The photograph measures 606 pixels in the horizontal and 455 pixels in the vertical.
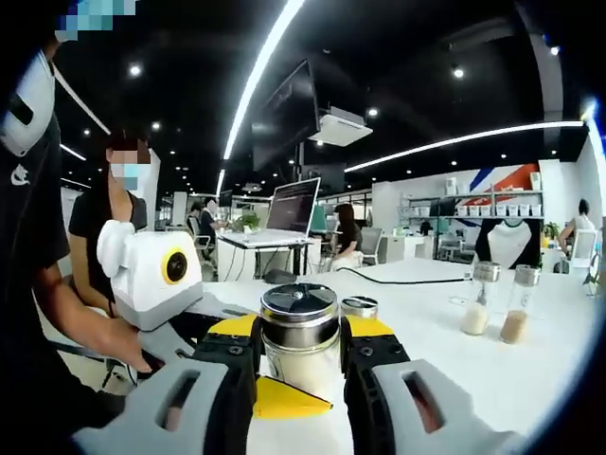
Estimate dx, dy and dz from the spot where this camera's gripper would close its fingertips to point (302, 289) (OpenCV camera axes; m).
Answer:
(-0.010, -0.016, -0.006)

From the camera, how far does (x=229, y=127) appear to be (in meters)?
3.545

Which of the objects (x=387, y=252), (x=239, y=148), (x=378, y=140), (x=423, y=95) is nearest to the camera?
(x=423, y=95)

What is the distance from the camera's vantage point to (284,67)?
79.71 inches

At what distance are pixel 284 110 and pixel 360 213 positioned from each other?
5370mm

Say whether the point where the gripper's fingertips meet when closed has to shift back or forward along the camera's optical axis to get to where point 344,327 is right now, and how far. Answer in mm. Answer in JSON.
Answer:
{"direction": "back", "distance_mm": 28}

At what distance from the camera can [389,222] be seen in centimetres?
543.0

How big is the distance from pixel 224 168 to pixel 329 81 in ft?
13.306

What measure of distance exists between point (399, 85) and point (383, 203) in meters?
3.876

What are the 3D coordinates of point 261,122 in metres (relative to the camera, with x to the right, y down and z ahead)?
(-0.214, -0.574, 0.979)

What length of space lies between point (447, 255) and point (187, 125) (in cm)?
611.0

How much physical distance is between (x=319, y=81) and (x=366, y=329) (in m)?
3.085

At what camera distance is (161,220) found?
5.099m

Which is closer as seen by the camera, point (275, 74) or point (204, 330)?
point (204, 330)

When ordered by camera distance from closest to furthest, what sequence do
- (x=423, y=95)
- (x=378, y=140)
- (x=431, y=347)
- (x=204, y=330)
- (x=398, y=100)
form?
(x=204, y=330), (x=431, y=347), (x=423, y=95), (x=398, y=100), (x=378, y=140)

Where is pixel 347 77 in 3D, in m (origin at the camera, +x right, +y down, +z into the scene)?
(0.636, -2.070, 2.137)

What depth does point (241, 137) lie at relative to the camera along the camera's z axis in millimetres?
4061

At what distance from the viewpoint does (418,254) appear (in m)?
3.285

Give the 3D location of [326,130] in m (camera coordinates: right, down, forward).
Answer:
(0.425, -1.631, 3.070)

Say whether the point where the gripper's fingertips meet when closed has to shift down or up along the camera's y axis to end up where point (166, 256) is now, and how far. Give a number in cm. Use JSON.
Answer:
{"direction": "up", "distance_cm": 3.6}

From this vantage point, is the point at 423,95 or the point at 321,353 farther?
the point at 423,95

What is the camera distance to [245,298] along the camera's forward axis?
17.10 inches

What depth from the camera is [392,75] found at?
190.7 cm

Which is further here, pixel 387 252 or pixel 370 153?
pixel 370 153

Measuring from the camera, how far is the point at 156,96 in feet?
6.926

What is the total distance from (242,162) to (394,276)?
213.50 inches

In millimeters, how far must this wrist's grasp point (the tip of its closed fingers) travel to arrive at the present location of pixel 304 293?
22
